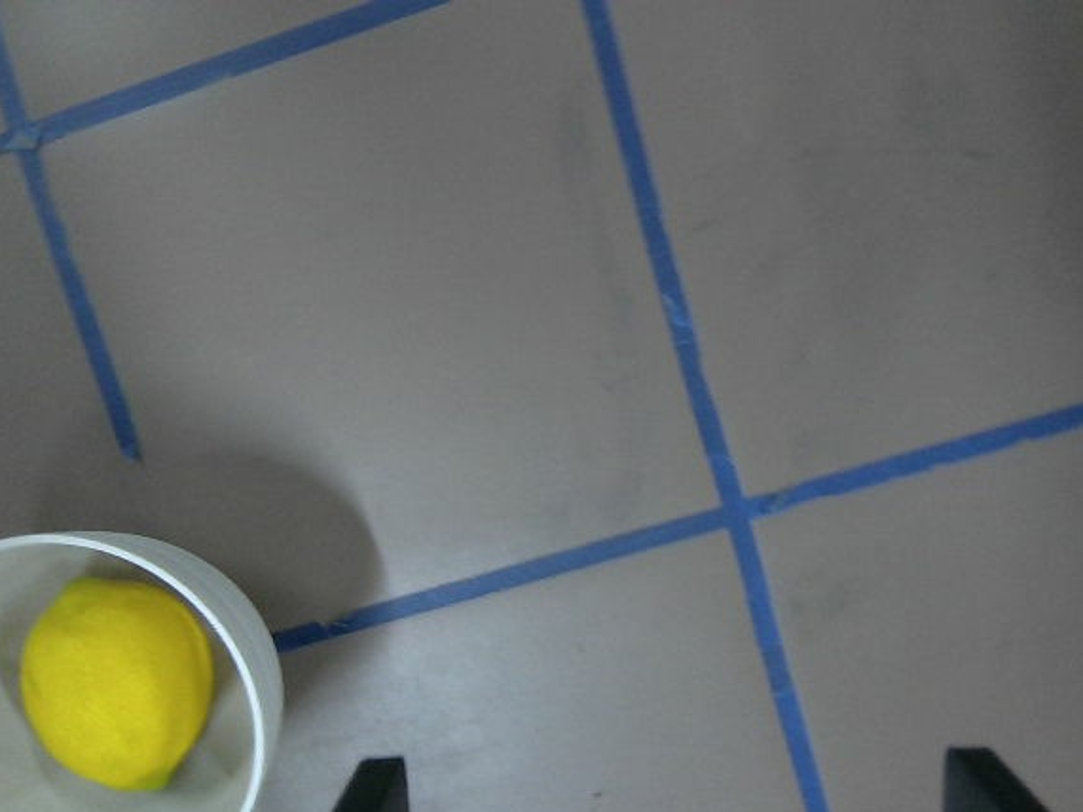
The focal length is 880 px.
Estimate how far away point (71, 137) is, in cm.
36.4
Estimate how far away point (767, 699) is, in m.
0.39
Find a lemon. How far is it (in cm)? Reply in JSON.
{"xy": [118, 663], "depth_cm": 34.0}
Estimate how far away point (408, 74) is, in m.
0.35
